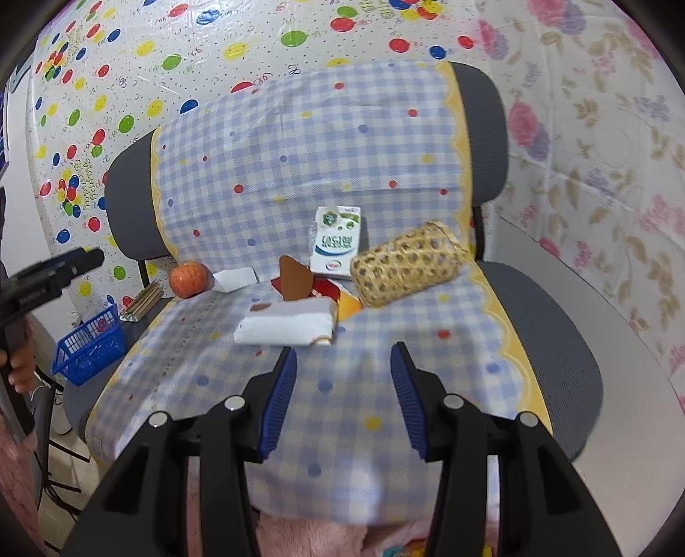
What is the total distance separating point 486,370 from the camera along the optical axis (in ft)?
0.743

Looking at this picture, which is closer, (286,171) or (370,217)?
(286,171)

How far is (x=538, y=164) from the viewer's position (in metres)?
0.412

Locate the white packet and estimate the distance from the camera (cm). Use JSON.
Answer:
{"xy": [287, 327], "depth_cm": 29.5}

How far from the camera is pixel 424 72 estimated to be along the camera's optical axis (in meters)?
0.303

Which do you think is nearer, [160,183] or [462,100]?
[462,100]

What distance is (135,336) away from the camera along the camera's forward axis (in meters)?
0.372

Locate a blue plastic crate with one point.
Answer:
(87, 347)

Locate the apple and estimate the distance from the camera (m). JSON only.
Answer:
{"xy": [188, 279], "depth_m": 0.431}

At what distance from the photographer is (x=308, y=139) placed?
0.359 metres

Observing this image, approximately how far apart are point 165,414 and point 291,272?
0.351 meters

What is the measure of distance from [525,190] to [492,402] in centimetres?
53.9

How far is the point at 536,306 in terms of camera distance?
10.79 inches

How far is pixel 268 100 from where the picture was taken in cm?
33.7

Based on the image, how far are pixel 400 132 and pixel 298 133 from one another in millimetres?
158

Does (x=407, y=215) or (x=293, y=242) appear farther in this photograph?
(x=293, y=242)

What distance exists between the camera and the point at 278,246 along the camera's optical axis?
0.447 meters

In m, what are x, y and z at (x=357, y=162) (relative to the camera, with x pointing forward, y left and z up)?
(0.369, -0.024, 0.193)

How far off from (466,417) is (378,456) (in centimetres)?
15.1

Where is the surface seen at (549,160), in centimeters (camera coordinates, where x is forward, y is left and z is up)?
(37.5, -43.7, 27.1)
